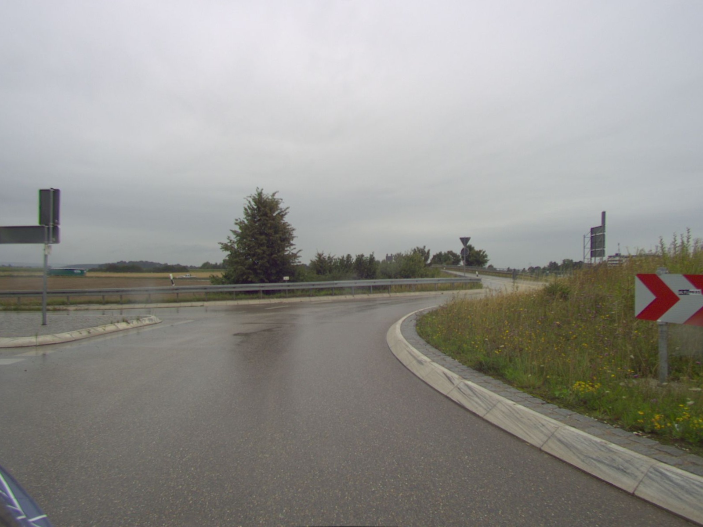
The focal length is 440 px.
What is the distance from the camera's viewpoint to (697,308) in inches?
173

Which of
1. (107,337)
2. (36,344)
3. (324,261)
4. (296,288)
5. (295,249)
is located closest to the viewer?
(36,344)

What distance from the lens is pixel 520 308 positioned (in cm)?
1120

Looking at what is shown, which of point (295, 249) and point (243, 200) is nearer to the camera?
point (243, 200)

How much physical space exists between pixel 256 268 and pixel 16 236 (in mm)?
14015

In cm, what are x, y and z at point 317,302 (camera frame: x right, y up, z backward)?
(-168, -190, -2173)

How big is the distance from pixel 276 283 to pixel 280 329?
15613 mm

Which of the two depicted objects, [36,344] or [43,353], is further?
[36,344]

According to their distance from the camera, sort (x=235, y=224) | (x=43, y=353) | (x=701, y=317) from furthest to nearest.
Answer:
1. (x=235, y=224)
2. (x=43, y=353)
3. (x=701, y=317)

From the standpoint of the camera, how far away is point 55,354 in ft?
27.3

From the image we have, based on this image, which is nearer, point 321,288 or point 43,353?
point 43,353

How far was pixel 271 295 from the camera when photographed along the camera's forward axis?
26575 millimetres

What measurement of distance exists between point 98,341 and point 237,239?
656 inches

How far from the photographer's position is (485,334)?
286 inches

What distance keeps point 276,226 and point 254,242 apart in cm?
158

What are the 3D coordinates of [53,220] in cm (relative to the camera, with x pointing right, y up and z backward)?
(-764, 108, -1120)

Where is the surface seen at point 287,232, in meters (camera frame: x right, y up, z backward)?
(-3.89, 1.86, -26.53)

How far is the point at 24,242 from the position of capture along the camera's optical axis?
1140 cm

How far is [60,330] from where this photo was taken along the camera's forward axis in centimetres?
1035

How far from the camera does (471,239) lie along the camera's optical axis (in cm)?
3224

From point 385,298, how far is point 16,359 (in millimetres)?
18229

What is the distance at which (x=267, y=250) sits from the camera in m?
25.5

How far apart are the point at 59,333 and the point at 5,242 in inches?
144
